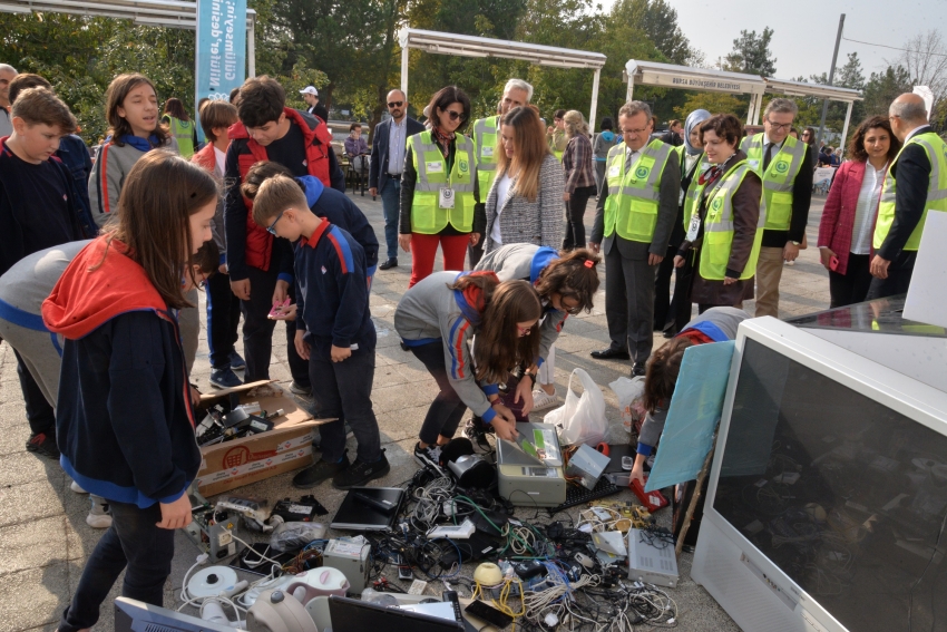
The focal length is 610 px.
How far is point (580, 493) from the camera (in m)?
3.12
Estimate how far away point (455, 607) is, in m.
2.15
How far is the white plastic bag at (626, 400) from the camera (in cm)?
388.3
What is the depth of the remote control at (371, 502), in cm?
284.4
